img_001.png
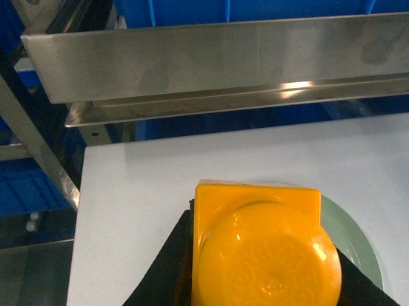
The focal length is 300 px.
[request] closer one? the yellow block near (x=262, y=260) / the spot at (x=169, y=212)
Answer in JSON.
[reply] {"result": "yellow block near (x=262, y=260)"}
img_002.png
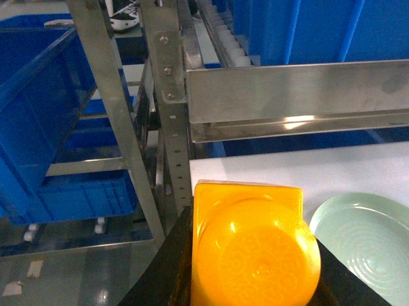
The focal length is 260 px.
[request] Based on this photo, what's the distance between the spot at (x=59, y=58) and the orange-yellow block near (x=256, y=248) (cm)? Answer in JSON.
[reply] {"result_cm": 62}
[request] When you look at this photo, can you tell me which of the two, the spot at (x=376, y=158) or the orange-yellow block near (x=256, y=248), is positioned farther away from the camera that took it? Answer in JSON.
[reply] {"result": "spot at (x=376, y=158)"}
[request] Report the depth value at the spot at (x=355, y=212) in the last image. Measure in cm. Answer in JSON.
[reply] {"result_cm": 36}
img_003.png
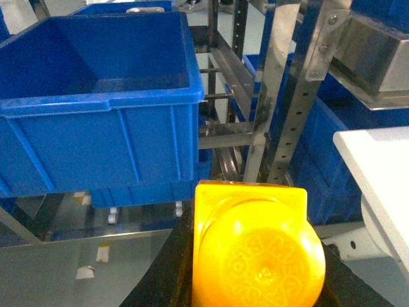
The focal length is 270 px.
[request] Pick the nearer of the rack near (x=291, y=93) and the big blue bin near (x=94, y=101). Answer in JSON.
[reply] {"result": "big blue bin"}
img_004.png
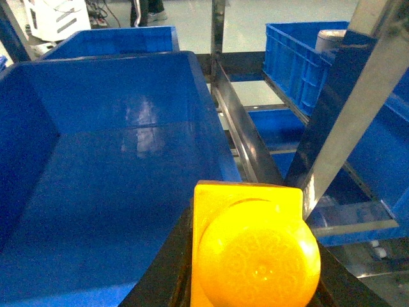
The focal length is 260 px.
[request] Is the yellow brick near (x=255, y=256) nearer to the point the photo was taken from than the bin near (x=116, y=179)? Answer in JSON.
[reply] {"result": true}
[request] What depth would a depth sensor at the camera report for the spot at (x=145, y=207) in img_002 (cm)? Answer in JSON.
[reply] {"result_cm": 65}
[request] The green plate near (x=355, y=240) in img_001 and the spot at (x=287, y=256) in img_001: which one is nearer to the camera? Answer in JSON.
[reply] {"result": "spot at (x=287, y=256) in img_001"}
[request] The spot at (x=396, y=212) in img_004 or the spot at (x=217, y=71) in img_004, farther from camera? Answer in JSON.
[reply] {"result": "spot at (x=217, y=71) in img_004"}
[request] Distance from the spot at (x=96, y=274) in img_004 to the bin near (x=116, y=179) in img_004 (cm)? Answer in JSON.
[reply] {"result_cm": 18}
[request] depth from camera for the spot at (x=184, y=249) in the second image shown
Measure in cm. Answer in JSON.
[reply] {"result_cm": 7}
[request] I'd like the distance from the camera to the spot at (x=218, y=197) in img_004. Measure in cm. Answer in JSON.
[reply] {"result_cm": 7}
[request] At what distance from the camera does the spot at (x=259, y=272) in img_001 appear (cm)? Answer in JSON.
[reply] {"result_cm": 6}
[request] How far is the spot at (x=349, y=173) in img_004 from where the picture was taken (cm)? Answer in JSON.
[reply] {"result_cm": 54}
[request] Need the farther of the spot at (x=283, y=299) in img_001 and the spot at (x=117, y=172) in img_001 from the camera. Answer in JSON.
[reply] {"result": "spot at (x=117, y=172) in img_001"}
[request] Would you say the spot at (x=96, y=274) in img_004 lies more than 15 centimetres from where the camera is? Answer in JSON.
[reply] {"result": true}
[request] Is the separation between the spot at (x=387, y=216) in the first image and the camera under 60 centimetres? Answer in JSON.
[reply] {"result": true}
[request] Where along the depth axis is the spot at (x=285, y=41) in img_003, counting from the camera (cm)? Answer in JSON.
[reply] {"result_cm": 43}
